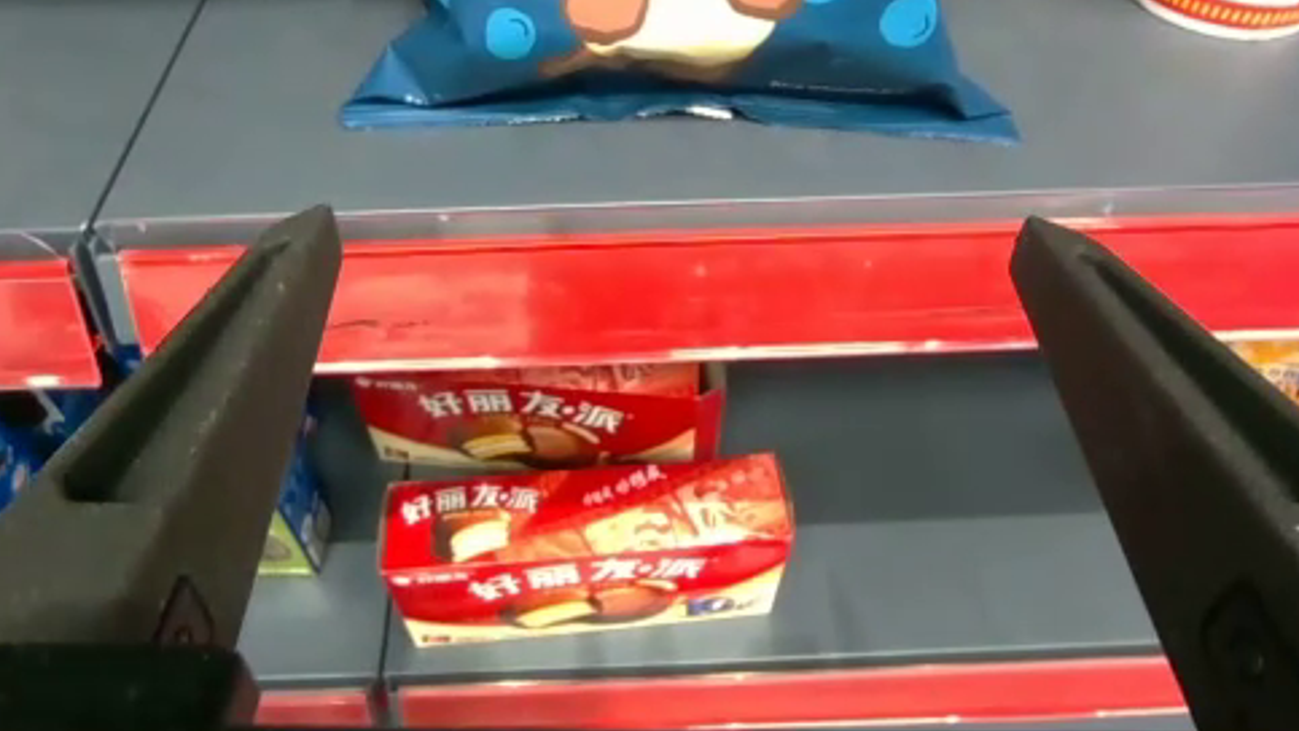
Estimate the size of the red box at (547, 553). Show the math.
Actual span: about 23.2 cm
Endpoints: (382, 567), (792, 534)
Span in the image = sqrt((792 - 382)^2 + (567 - 534)^2) = 411 px
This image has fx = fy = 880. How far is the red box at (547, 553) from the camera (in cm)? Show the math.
Distance = focal length * actual span / span in the image = 880 * 23.2 / 411 = 49.7 cm
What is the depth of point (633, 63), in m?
0.257
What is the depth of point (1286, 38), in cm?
31.8
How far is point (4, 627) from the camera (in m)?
0.063
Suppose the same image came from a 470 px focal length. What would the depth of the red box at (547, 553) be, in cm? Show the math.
Distance = focal length * actual span / span in the image = 470 * 23.2 / 411 = 26.5 cm
